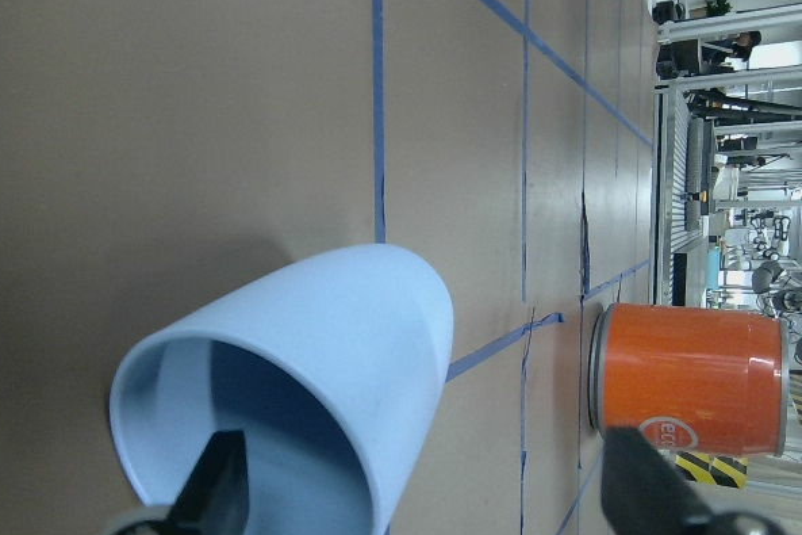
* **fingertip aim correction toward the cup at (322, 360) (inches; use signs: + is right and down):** -1, -1
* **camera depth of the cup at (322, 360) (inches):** 6
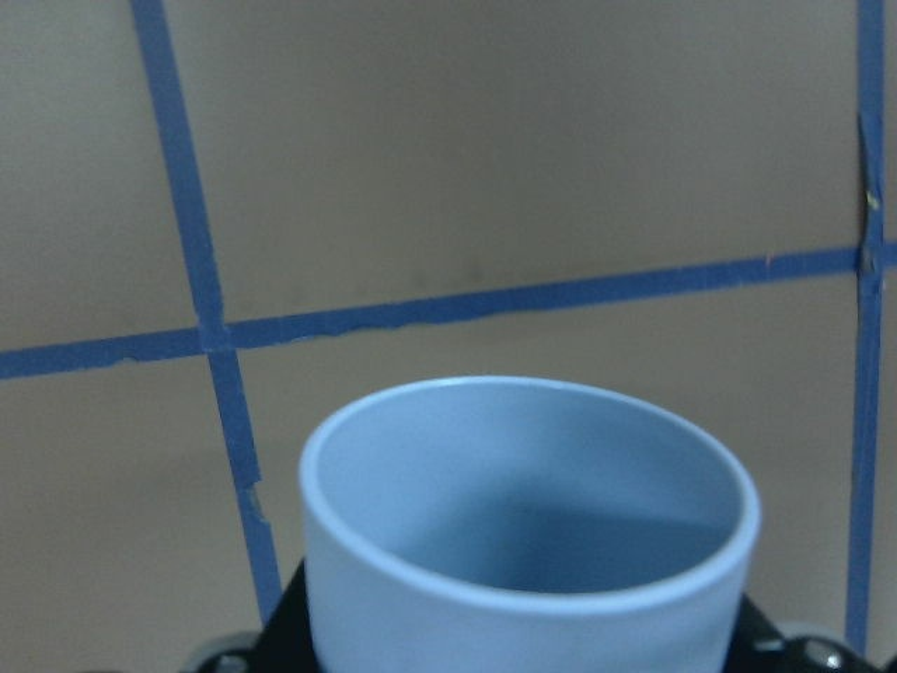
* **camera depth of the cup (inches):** 5
